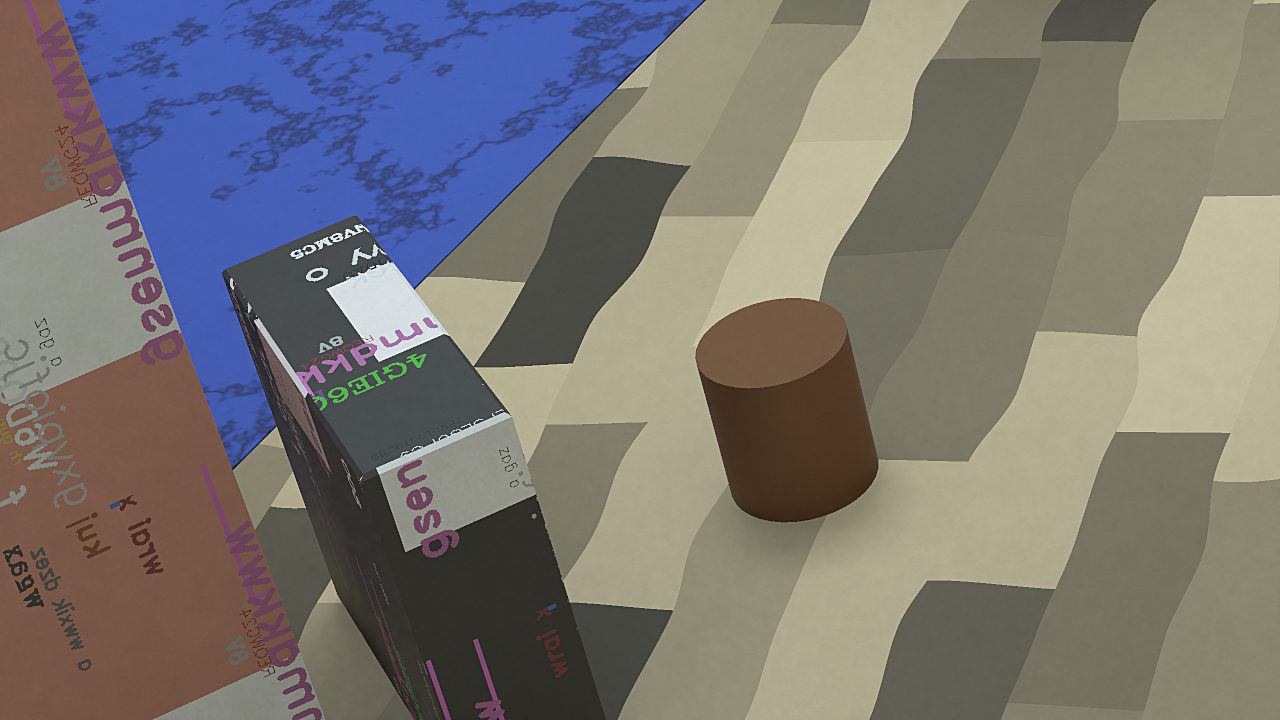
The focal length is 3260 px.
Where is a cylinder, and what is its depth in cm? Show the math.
Pixel: (787, 409)
Edge pixels: (760, 302), (814, 518)
Size in pixels = √((814 − 760)² + (518 − 302)²) = 223 px
True size ≈ 4.0 cm
Depth = focal length × true size / size in pixels = 3260 × 4.0 / 223 = 58.5 cm
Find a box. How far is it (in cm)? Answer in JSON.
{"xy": [412, 484], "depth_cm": 49.9}
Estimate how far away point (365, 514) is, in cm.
50.6
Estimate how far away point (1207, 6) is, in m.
0.702
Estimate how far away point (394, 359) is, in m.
0.520
